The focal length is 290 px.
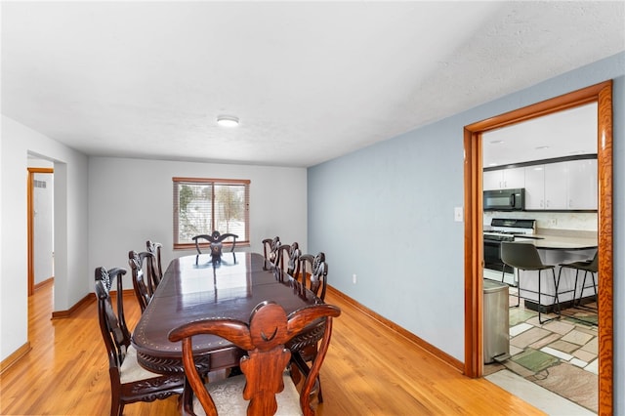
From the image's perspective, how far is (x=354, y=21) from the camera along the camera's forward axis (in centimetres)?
125

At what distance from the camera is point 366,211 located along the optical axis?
3.89 meters

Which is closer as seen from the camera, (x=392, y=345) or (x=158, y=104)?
(x=158, y=104)

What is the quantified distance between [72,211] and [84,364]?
2234mm

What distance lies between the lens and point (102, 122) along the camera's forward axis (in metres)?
2.73

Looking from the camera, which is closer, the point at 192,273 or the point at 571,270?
the point at 192,273

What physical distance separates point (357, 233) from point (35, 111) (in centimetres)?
363

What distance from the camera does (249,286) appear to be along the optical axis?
2324 mm

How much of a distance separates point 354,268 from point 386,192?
1.30m

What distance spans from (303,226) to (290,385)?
14.4 ft

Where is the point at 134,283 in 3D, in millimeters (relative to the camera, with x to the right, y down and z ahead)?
(-1342, 570, 2166)

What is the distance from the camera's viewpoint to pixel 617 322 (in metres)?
1.58

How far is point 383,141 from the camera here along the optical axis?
3.53 metres

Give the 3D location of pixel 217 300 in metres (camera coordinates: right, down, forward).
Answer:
(-0.65, 0.63, 1.96)

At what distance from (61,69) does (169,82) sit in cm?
58

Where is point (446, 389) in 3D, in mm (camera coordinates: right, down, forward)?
(1043, 1407, 2234)

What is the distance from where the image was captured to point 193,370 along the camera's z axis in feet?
3.45

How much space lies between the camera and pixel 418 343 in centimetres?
293

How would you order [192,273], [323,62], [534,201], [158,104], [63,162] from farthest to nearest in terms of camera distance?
[534,201] > [63,162] > [192,273] > [158,104] > [323,62]

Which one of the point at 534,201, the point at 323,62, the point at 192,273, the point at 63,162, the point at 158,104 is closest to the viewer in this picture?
the point at 323,62

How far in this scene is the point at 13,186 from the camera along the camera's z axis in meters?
2.63

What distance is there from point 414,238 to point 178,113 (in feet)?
8.42

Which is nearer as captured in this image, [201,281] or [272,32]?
[272,32]
